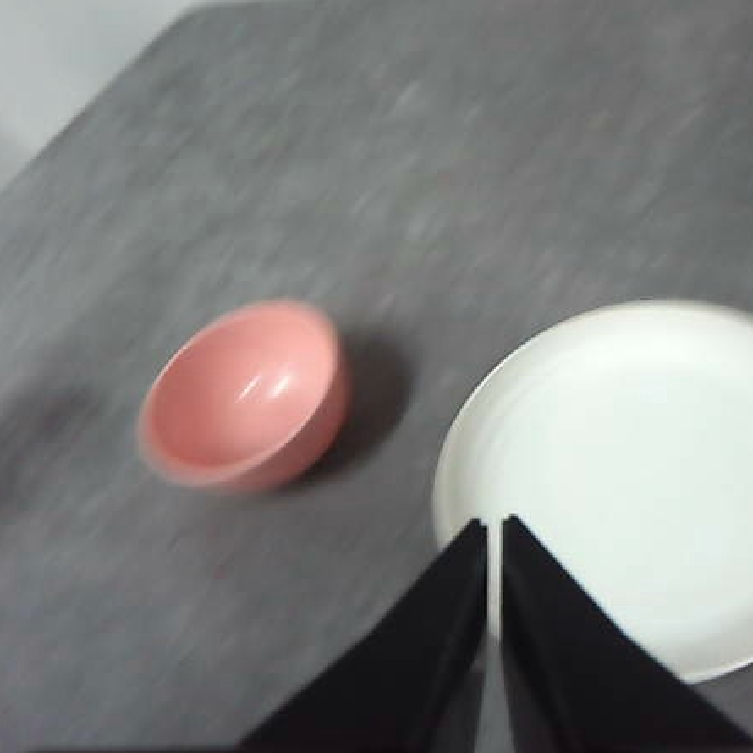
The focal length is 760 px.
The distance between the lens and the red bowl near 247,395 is 48.5 centimeters.
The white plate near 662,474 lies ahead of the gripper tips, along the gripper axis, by 22.7 centimeters.
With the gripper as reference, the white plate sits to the right.
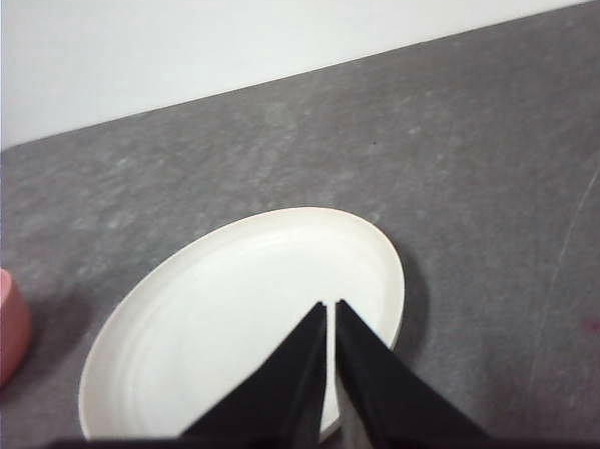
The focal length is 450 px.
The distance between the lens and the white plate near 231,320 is 29.9 centimeters.
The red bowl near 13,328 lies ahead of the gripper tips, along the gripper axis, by 15.6 centimeters.
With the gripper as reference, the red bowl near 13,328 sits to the left.
